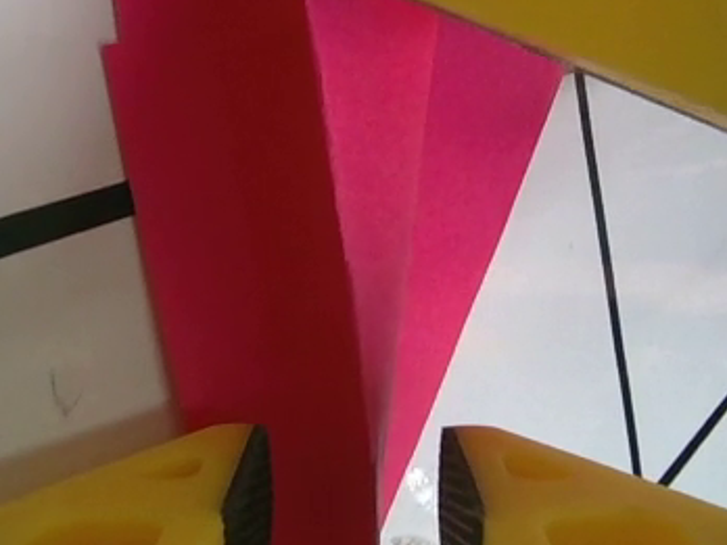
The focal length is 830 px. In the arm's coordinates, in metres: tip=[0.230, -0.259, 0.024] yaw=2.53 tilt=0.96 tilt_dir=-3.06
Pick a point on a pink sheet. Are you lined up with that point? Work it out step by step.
Pink sheet: pixel (326, 136)
Going straight down, the gripper lands at: (355, 462)
Error right in the picture ≈ -0.012 m
Error up in the picture ≈ 0.036 m
Picture right, in the arm's axes = (cos(yaw), sin(yaw)) = (cos(2.53), sin(2.53)) = (-0.819, 0.574)
Picture up, in the arm's axes = (-sin(yaw), cos(yaw)) = (-0.574, -0.819)
Move = error right * picture right + error up * picture up = -0.012 * (-0.819, 0.574) + 0.036 * (-0.574, -0.819) = (-0.011, -0.036) m
Target = tip + move = (0.230, -0.259) + (-0.011, -0.036) = (0.219, -0.295) m
Length of the move = sqrt((-0.011)^2 + (-0.036)^2) = 0.038 m
Lined up (within 0.02 m)? 0.038 >= 0.02, so no
